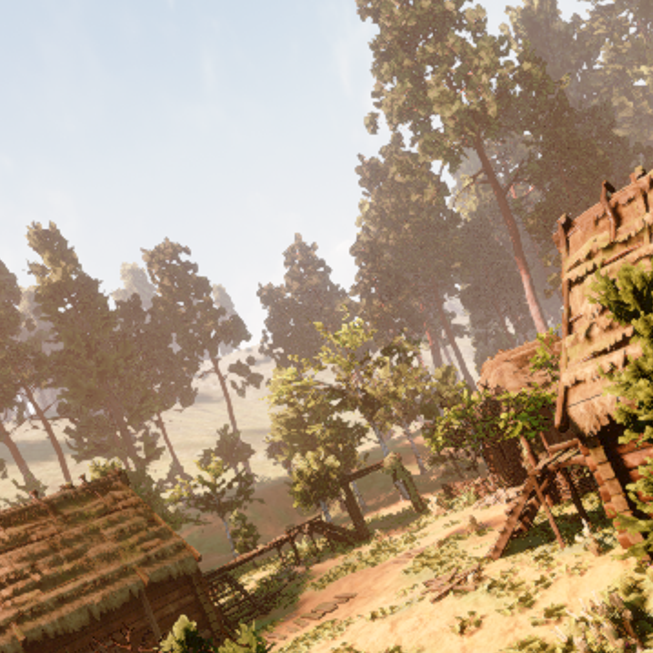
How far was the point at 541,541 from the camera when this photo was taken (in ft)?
51.0

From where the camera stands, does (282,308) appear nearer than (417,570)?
No

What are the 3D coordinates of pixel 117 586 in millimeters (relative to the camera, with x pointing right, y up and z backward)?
(-7177, -8994, -19195)

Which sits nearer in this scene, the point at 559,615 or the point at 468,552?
the point at 559,615

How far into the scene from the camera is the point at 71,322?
197 feet

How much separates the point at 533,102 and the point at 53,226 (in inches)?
2044

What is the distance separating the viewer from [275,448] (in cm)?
6108

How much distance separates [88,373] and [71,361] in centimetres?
294

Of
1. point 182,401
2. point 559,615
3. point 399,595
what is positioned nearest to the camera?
point 559,615

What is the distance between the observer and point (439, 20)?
68209 mm

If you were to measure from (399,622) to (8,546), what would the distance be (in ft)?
48.1

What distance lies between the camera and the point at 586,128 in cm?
6826

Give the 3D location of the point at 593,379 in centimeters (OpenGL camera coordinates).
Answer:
(572, -116, -1210)

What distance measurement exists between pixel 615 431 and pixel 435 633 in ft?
20.8

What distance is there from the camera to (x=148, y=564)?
20349 millimetres

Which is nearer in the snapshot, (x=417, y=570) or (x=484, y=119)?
(x=417, y=570)

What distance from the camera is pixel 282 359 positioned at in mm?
72762

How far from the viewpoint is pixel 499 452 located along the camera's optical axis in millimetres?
31065

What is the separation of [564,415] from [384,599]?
29.6 feet

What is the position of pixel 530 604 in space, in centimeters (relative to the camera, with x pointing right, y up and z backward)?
(466, -633, -1218)

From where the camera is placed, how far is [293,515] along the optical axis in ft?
173

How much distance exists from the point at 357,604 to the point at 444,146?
5311cm

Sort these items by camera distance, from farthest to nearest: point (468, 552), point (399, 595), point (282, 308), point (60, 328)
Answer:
point (282, 308), point (60, 328), point (468, 552), point (399, 595)
